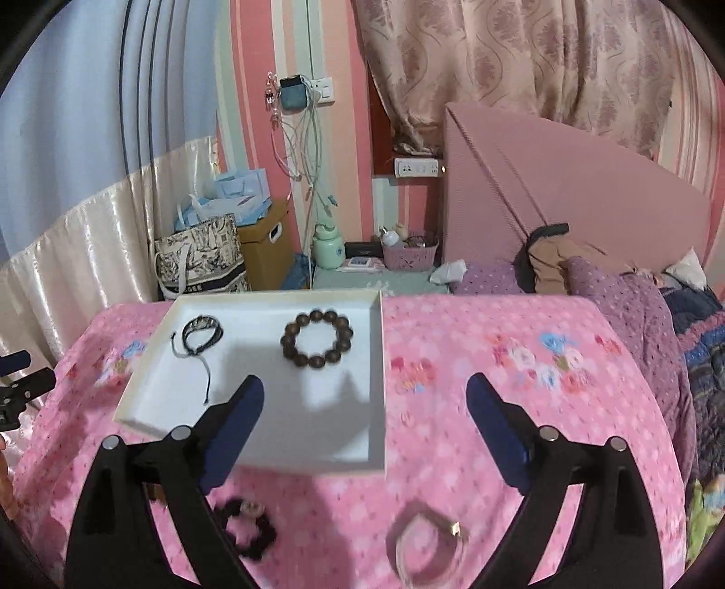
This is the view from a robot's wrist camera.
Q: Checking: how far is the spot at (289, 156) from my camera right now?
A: 851 mm.
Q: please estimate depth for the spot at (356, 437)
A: 253 mm.
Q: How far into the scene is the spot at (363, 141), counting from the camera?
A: 810 mm.
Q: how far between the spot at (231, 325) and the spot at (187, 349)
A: 77 mm.
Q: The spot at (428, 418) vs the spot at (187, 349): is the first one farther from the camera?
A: No.
